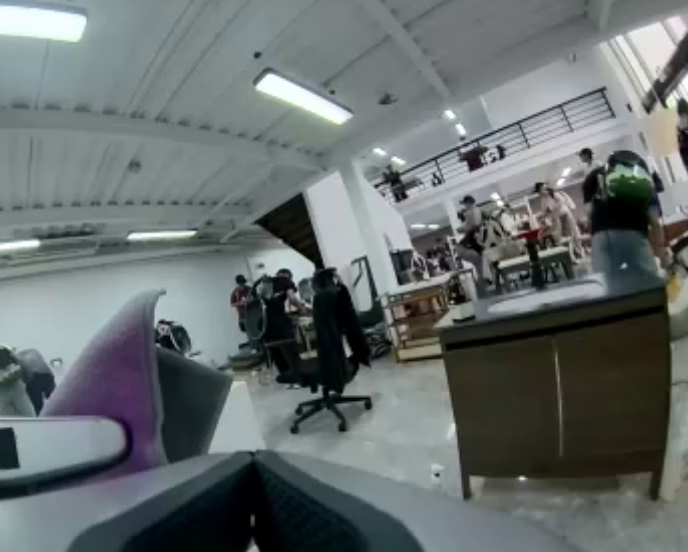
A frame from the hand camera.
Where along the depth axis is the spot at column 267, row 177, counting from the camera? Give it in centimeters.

443.0cm.

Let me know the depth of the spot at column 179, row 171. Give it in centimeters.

322.9cm.

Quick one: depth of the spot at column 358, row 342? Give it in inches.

93.5in.

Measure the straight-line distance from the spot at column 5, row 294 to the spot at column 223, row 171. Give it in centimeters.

373.8cm.

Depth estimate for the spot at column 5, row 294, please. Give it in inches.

101.4in.

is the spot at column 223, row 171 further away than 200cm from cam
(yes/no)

Yes.

